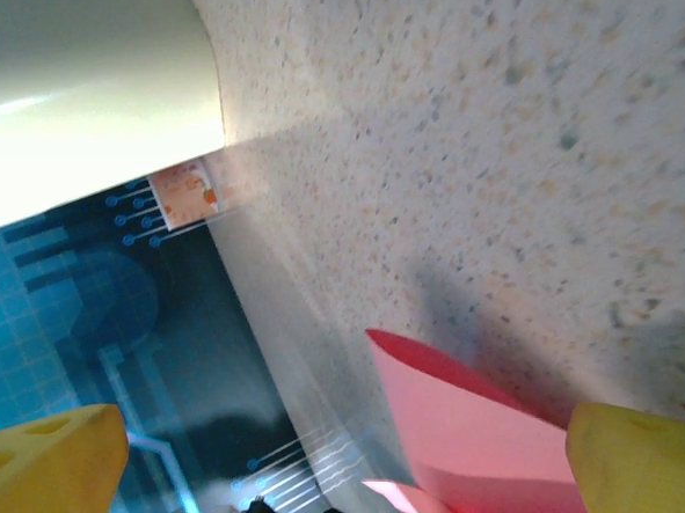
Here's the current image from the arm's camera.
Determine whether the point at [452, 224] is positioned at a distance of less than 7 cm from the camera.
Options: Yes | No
No
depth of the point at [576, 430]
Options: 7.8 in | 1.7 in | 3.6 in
3.6 in
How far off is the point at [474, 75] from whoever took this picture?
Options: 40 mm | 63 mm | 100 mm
100 mm
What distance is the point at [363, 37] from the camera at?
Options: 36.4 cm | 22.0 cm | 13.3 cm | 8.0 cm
13.3 cm
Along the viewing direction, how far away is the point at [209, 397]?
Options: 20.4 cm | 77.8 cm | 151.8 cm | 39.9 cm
77.8 cm
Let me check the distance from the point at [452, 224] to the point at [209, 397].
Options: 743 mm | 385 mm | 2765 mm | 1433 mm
743 mm
